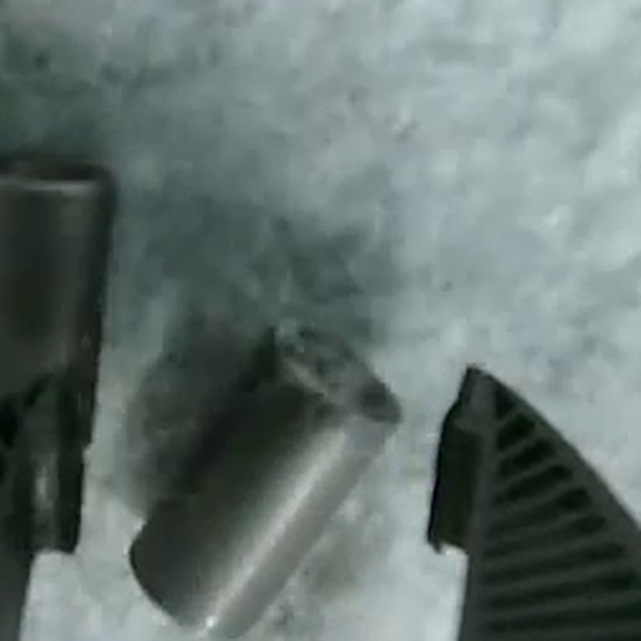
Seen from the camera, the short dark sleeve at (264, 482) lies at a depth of 5 in.
